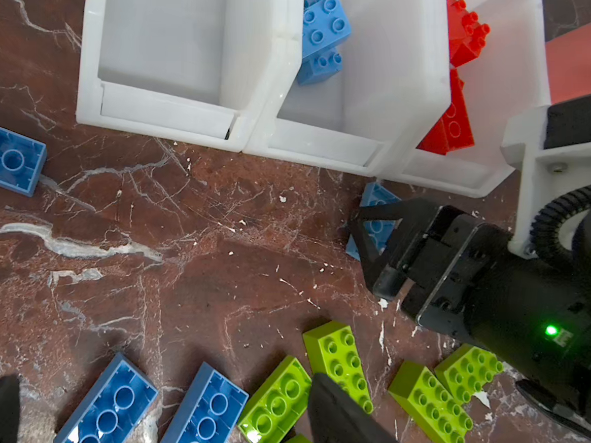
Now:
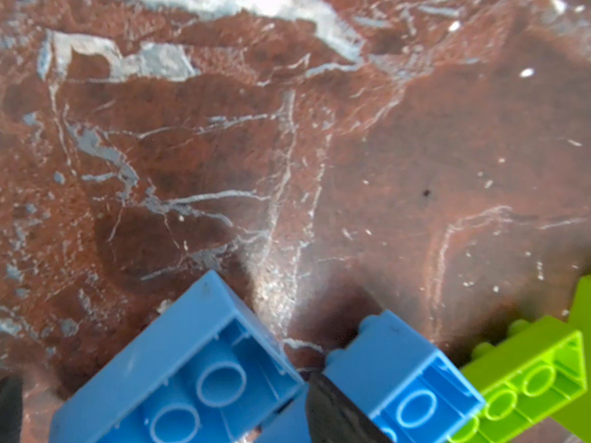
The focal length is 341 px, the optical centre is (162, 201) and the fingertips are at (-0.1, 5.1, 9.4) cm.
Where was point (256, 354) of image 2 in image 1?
[139, 383]
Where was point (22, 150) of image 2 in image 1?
[41, 313]
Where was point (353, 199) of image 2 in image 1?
[176, 313]
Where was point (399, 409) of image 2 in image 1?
[210, 405]
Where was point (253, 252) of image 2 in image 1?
[138, 342]
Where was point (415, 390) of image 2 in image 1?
[214, 393]
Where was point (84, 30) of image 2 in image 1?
[63, 269]
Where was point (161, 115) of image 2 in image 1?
[91, 292]
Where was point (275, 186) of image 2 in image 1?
[141, 312]
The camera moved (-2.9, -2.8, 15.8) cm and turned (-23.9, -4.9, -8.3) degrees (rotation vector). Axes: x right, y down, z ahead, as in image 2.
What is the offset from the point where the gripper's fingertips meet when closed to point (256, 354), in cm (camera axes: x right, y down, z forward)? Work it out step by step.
Match in image 1: (139, 383)
Lens distortion: small, but non-square pixels can throw off triangulation
Estimated depth ≈ 9.4 cm
Right of the camera ≈ 2.6 cm
Down from the camera ≈ 4.0 cm
Offset = (right, down, depth) - fingertips = (2.6, 4.0, 9.4) - (-0.1, 5.1, 9.4) = (2.7, -1.1, 0.0) cm
Is that point where the fingertips would close? maybe
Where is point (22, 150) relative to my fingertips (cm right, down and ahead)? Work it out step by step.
Match in image 1: (41, 313)
Lens distortion: small
With the camera's turn undone = (41, 313) rotated by (23.9, 4.9, 8.3) degrees = (73, 151)
Parallax in x = 73 - 22 = 51 px
Pixels from centre = 73 - 162 = -89 px
Depth = (focal length · move right - pixels from centre · move ahead) / parallax = (341 · (-2.9) - (-89) · 15.8) / 51 = (-988.9 - (-1406.2)) / 51 = 417.3 / 51 = 8.2 cm
Right of the camera = (x - centre x) · depth / focal length = (22 - 162) · 8.2 / 341 = -3.4 cm
Down from the camera = (y - centre y) · depth / focal length = (150 - 201) · 8.2 / 341 = -1.2 cm
Offset = (right, down, depth) - fingertips = (-3.4, -1.2, 8.2) - (-0.1, 5.1, 9.4) = (-3.3, -6.3, -1.2) cm
Is that point where the fingertips would close? no
